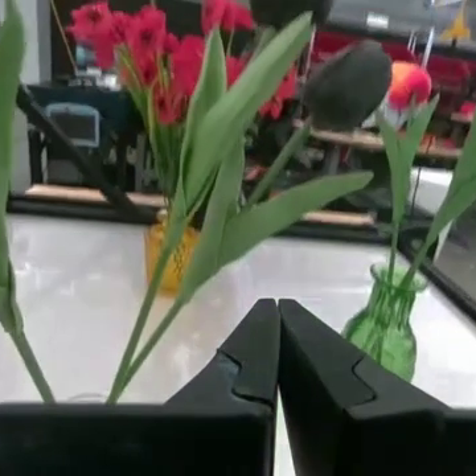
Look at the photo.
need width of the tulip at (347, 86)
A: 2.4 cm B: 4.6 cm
B
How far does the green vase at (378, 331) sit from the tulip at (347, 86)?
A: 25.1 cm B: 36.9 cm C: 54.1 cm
A
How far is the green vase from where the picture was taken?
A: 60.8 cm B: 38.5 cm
B
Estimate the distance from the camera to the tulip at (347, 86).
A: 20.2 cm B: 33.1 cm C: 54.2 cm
A
